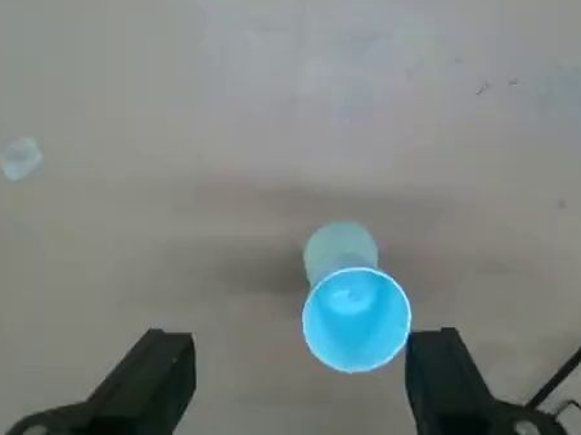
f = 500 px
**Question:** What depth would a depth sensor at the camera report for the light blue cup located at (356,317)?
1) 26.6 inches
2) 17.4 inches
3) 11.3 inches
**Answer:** 2

